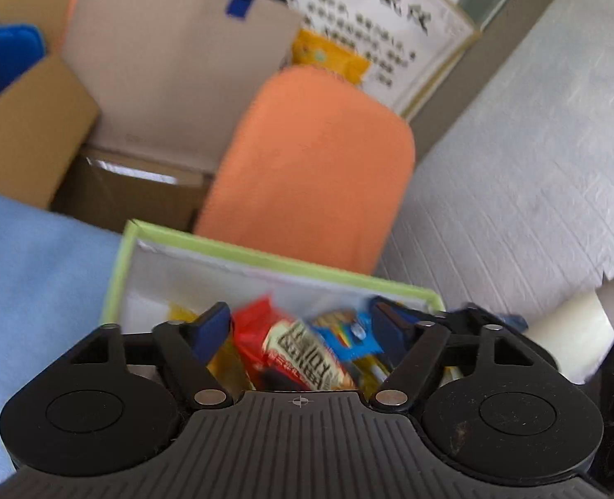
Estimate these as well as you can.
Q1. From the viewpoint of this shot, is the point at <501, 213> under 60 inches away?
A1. Yes.

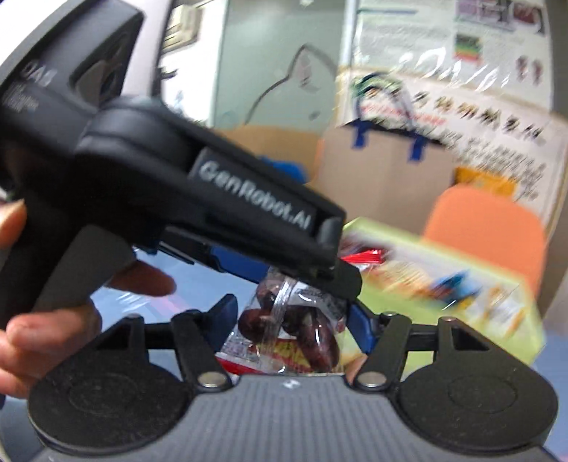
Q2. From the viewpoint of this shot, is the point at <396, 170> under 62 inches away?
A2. Yes.

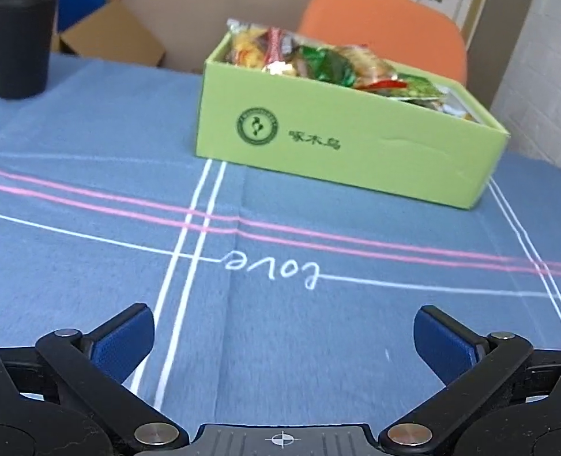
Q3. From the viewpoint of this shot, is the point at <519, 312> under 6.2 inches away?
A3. No.

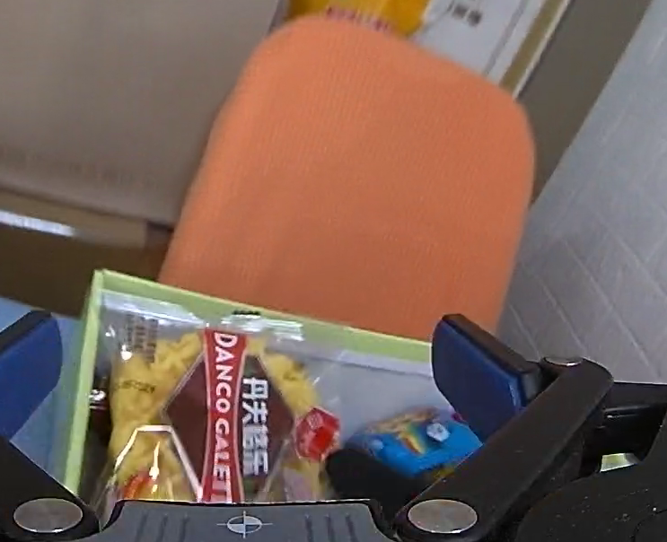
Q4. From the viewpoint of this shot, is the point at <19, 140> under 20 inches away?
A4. No.

